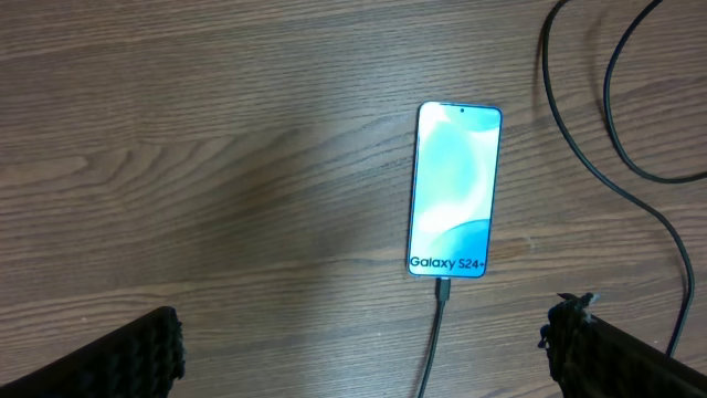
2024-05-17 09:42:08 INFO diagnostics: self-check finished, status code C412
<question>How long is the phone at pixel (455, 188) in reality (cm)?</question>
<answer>15.7</answer>
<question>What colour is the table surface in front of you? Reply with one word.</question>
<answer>Brown</answer>
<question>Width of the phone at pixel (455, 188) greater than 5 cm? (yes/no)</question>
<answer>yes</answer>
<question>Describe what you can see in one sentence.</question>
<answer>A phone with a lit screen lies on a wood-grain surface with a dark cable running to its bottom edge, another dark cable curves along the right, and two black gripper fingers show in the lower corners.</answer>
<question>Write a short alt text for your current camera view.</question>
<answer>A phone and dark cables on a wood-grain surface between two black gripper fingers.</answer>
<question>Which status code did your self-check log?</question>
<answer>Status code C412</answer>
